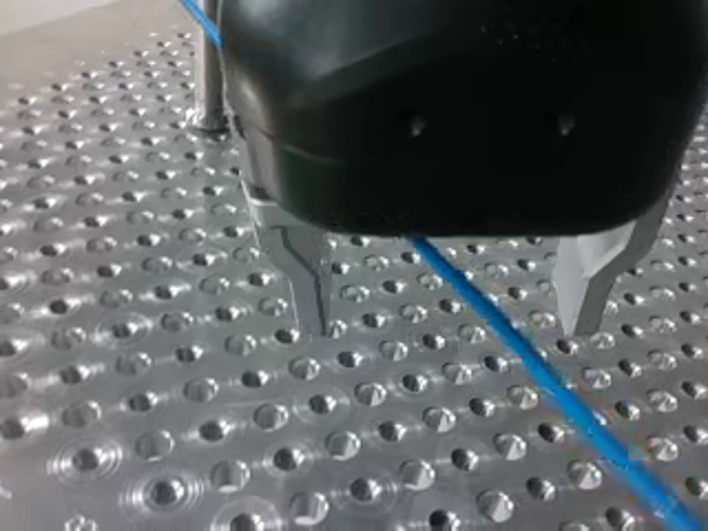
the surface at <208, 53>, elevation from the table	33 millimetres.
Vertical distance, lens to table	133 millimetres.
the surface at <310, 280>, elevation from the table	41 millimetres.
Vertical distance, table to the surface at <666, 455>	0 millimetres.
